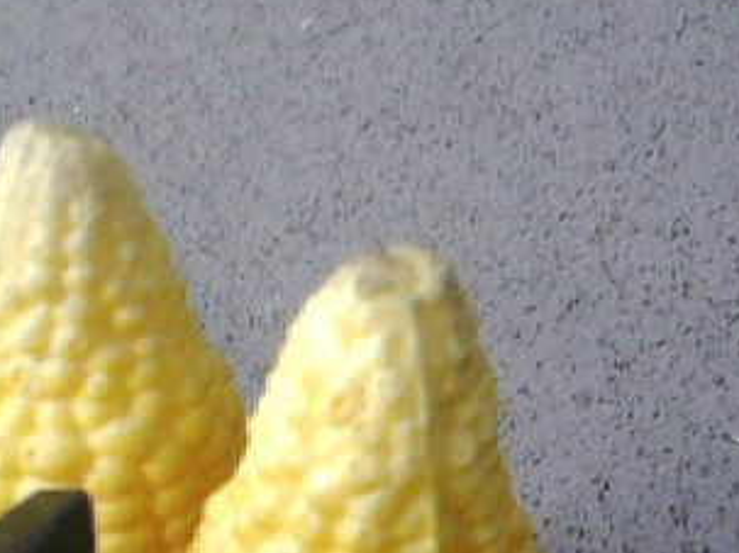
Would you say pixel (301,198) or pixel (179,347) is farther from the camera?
Pixel (301,198).
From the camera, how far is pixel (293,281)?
40.6 cm.
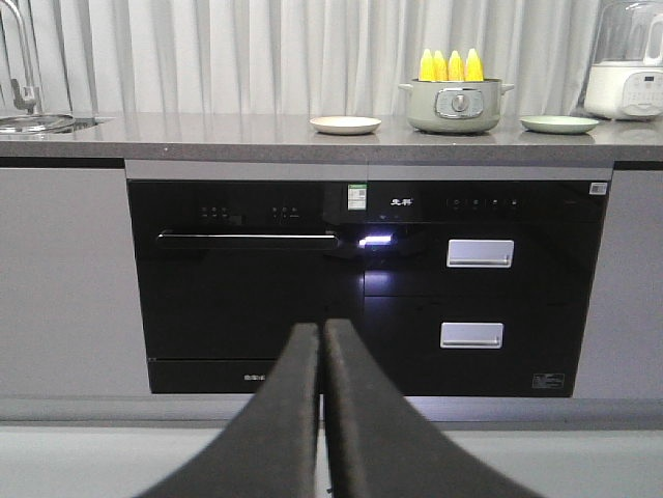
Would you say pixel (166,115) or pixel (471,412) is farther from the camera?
Pixel (166,115).
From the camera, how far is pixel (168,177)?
124.0 cm.
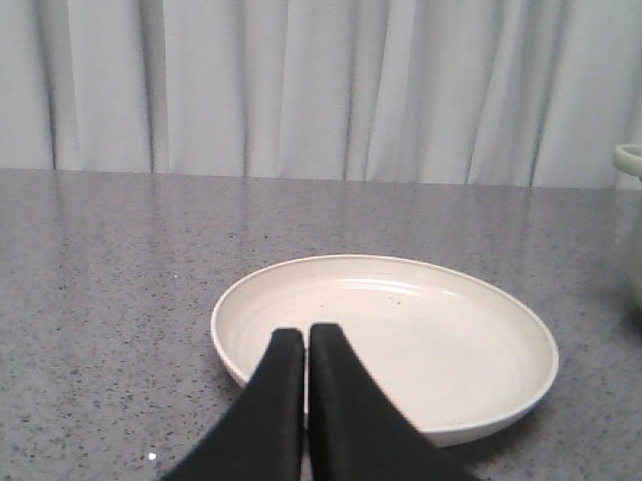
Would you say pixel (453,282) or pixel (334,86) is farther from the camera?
Pixel (334,86).
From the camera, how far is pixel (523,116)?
74.6 cm.
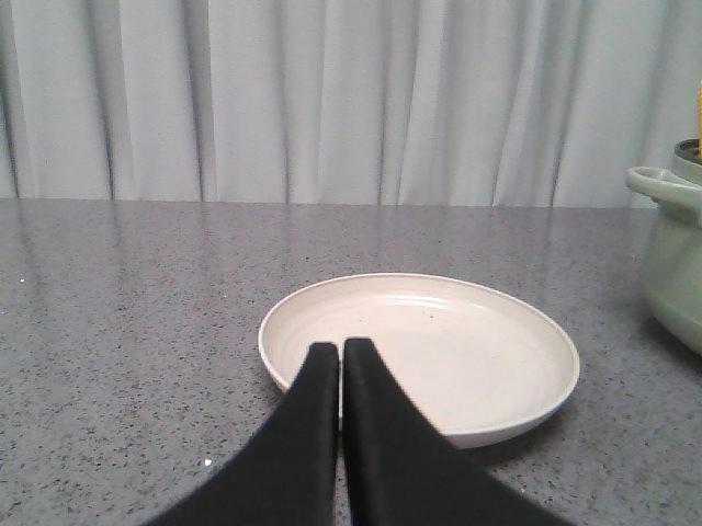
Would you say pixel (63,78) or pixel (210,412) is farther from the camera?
Pixel (63,78).
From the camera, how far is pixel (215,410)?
31.6 cm.
